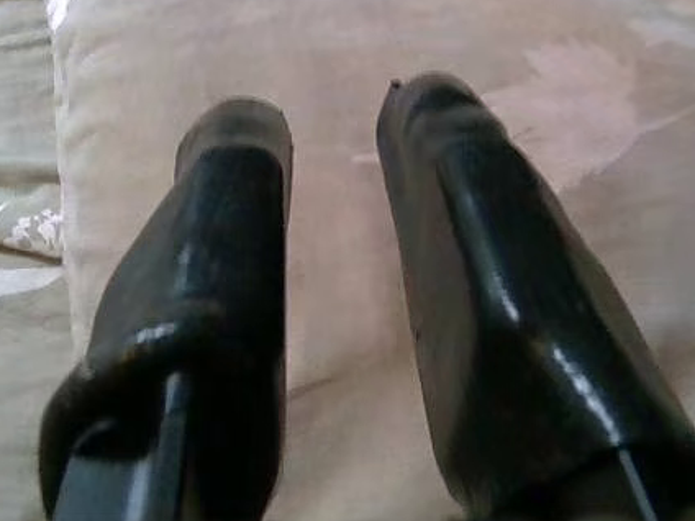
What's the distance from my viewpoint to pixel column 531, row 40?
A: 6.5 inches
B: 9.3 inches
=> B: 9.3 inches
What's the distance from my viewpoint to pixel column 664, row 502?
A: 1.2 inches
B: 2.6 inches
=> B: 2.6 inches
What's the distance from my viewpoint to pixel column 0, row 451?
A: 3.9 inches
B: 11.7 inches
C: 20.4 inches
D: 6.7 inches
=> B: 11.7 inches
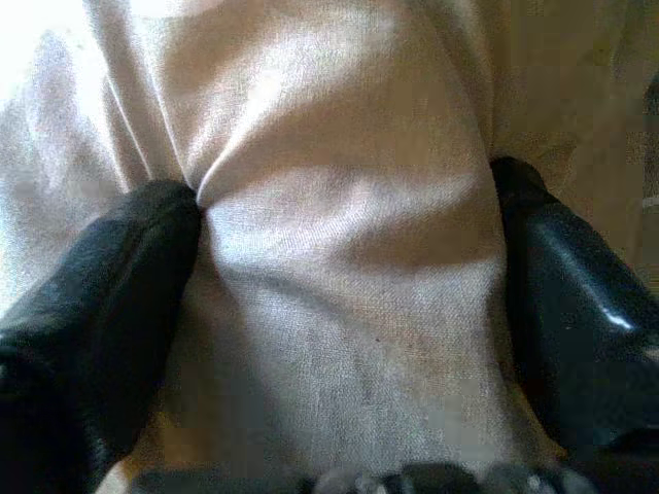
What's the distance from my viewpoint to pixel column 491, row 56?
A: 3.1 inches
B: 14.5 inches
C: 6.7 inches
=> A: 3.1 inches
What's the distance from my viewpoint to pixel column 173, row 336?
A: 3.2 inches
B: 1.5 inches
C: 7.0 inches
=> A: 3.2 inches
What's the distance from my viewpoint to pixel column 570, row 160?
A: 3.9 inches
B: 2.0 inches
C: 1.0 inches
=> A: 3.9 inches
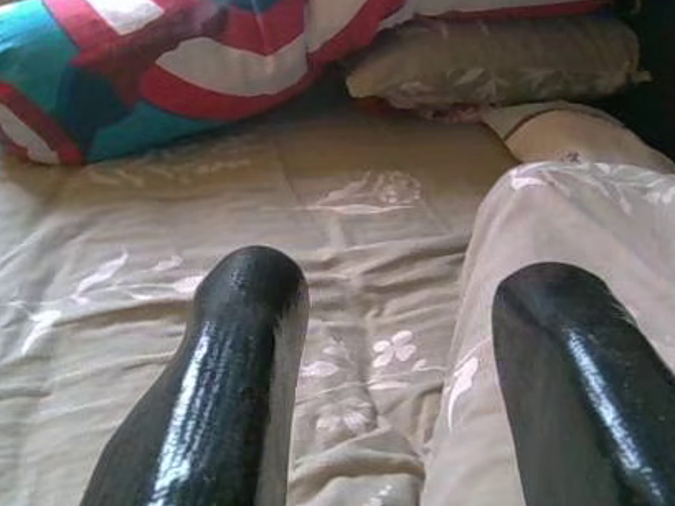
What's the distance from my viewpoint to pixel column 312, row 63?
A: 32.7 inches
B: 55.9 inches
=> A: 32.7 inches
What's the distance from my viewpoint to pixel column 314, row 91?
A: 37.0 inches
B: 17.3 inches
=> A: 37.0 inches
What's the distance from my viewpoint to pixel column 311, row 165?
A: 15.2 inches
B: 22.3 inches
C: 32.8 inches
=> C: 32.8 inches
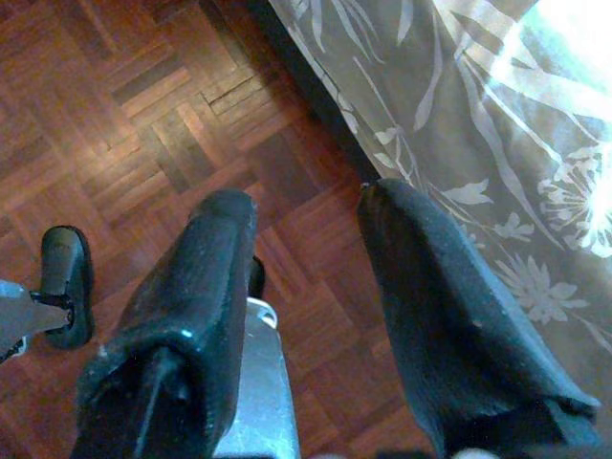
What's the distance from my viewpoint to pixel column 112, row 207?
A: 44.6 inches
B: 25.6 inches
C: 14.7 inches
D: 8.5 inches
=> B: 25.6 inches
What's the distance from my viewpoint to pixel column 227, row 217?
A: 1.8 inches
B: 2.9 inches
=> B: 2.9 inches
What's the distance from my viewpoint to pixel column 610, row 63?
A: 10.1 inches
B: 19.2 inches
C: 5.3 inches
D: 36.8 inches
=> A: 10.1 inches
